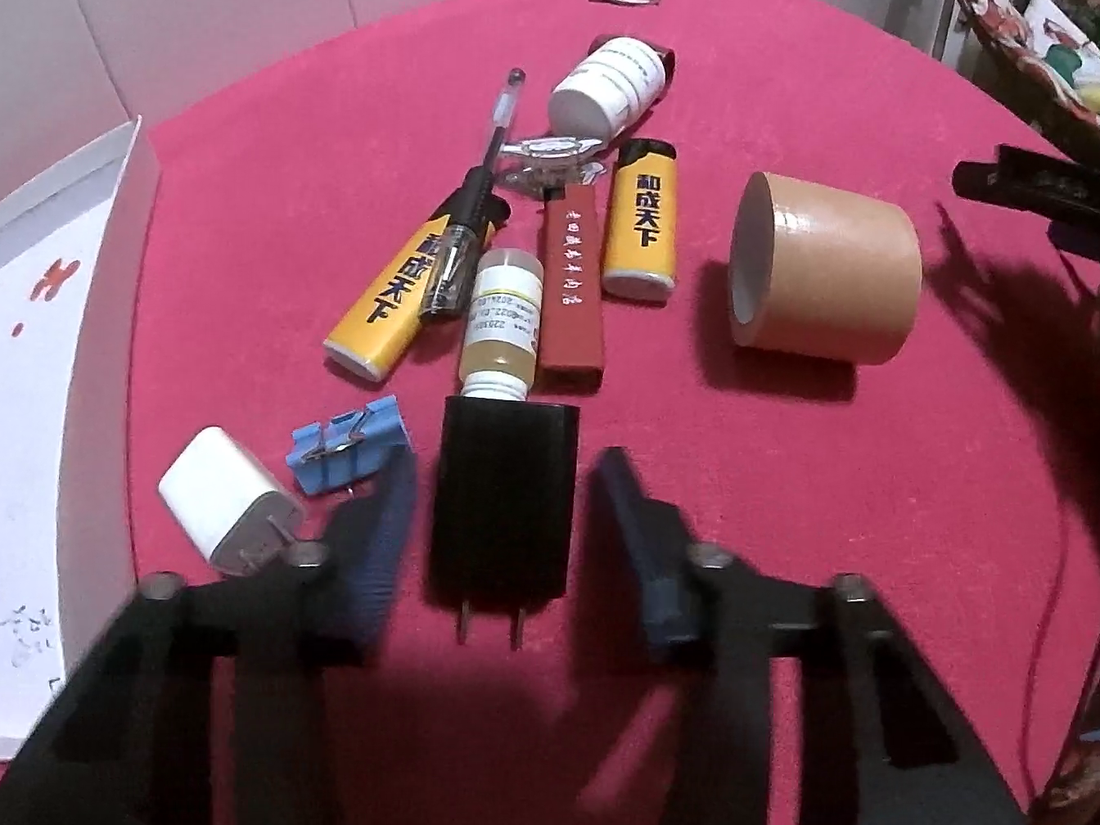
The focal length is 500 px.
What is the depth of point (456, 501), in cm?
10.2
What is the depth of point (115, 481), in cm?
12.1
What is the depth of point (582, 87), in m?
0.184
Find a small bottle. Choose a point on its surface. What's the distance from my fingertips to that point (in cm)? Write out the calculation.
Where the fingertips would meet: pixel (500, 472), depth ≈ 13.1 cm
Small bottle: pixel (498, 361), depth ≈ 12.9 cm
Forward = object depth - fingertip depth = 12.9 - 13.1 = -0.2 cm
Right of the fingertips ≈ 0.0 cm
Down from the fingertips ≈ -3.0 cm
Straight-line distance = sqrt(forward^2 + right^2 + down^2) = sqrt((-0.2)^2 + 0.0^2 + (-3.0)^2) = 3.0 cm
